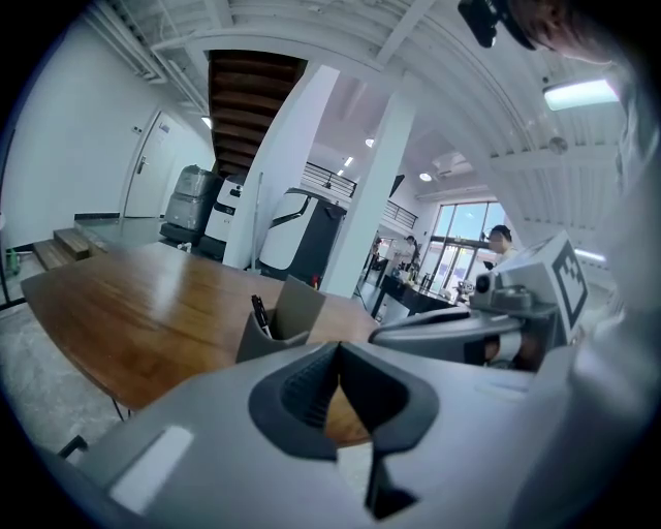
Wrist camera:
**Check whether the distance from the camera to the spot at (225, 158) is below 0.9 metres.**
No.

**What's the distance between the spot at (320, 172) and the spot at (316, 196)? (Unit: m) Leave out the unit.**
5.59

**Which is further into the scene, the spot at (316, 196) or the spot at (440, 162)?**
spot at (440, 162)

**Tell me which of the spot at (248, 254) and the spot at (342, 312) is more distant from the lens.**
spot at (248, 254)

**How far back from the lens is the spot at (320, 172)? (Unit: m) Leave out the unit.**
5.96

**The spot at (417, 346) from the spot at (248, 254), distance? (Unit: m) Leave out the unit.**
1.66

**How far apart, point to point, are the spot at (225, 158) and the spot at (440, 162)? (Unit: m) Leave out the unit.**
6.78

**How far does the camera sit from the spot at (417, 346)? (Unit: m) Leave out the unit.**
0.08

